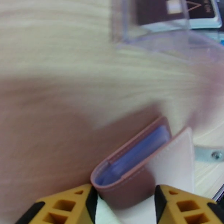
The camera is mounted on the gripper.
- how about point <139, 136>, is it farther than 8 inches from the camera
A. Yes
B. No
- B
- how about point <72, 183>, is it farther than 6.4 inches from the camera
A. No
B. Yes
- A
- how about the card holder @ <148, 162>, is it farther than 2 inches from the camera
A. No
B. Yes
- B
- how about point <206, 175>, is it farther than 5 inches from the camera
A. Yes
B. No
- A
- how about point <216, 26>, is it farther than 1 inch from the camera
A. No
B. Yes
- B
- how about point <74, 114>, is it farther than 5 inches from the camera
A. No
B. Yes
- A
